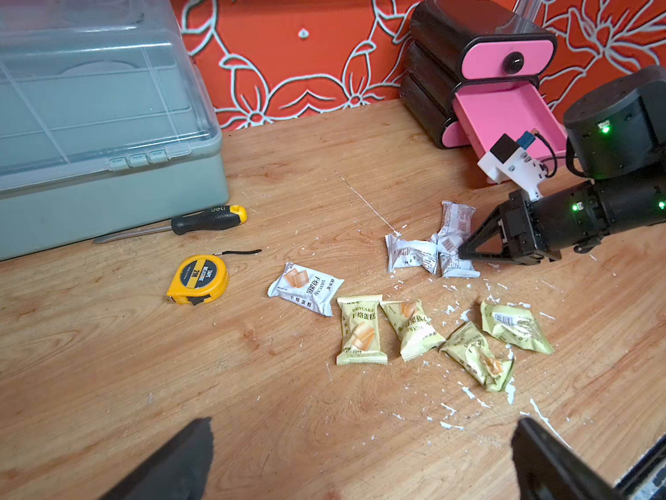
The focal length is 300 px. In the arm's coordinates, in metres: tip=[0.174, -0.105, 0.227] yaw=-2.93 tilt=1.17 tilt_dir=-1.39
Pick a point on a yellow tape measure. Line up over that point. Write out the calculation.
Yellow tape measure: pixel (198, 278)
Going straight down, the gripper lands at: (339, 494)
Gap right in the picture ~ -0.175 m
Gap up in the picture ~ 0.192 m
Picture right, in the arm's axes = (cos(yaw), sin(yaw)) = (cos(-2.93), sin(-2.93)) = (-0.978, -0.210)
Picture up, in the arm's axes = (-sin(yaw), cos(yaw)) = (0.210, -0.978)
Move = gap right * picture right + gap up * picture up = -0.175 * (-0.978, -0.210) + 0.192 * (0.210, -0.978) = (0.211, -0.151) m
Goal = tip + move = (0.174, -0.105) + (0.211, -0.151) = (0.385, -0.256) m
Distance to move = sqrt(0.211**2 + (-0.151)**2) = 0.259 m
Lined up before moving (within 0.02 m)? 0.259 >= 0.02, so no
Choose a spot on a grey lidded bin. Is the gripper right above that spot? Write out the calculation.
Grey lidded bin: pixel (64, 117)
Going straight down, the gripper lands at: (339, 494)
Gap right in the picture ~ -0.293 m
Gap up in the picture ~ 0.276 m
Picture right, in the arm's axes = (cos(yaw), sin(yaw)) = (cos(-2.93), sin(-2.93)) = (-0.978, -0.210)
Picture up, in the arm's axes = (-sin(yaw), cos(yaw)) = (0.210, -0.978)
Move = gap right * picture right + gap up * picture up = -0.293 * (-0.978, -0.210) + 0.276 * (0.210, -0.978) = (0.345, -0.208) m
Goal = tip + move = (0.174, -0.105) + (0.345, -0.208) = (0.519, -0.313) m
Distance to move = sqrt(0.345**2 + (-0.208)**2) = 0.403 m
Lined up (within 0.02 m)? 0.403 >= 0.02, so no
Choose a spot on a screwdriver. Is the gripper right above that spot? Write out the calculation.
Screwdriver: pixel (208, 218)
Going straight down, the gripper lands at: (339, 494)
Gap right in the picture ~ -0.193 m
Gap up in the picture ~ 0.287 m
Picture right, in the arm's axes = (cos(yaw), sin(yaw)) = (cos(-2.93), sin(-2.93)) = (-0.978, -0.210)
Picture up, in the arm's axes = (-sin(yaw), cos(yaw)) = (0.210, -0.978)
Move = gap right * picture right + gap up * picture up = -0.193 * (-0.978, -0.210) + 0.287 * (0.210, -0.978) = (0.249, -0.240) m
Goal = tip + move = (0.174, -0.105) + (0.249, -0.240) = (0.423, -0.345) m
Distance to move = sqrt(0.249**2 + (-0.240)**2) = 0.346 m
Lined up (within 0.02 m)? 0.346 >= 0.02, so no
